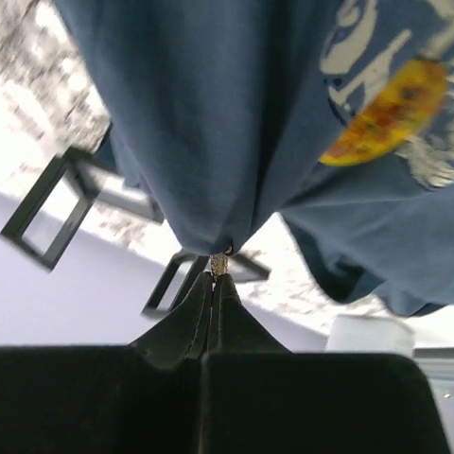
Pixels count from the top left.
Keeping the camera still, which direction would the badge have to move to be centred left-to-right in the image? Pick left or right.
a) left
b) right
a
From the badge located at (x=410, y=101) to the garment located at (x=228, y=95): what is the 3D move in camera-relative left/right, up/down and forward/back?
a) left by 6cm; up by 0cm; back by 0cm
b) right by 6cm; up by 0cm; back by 0cm
a
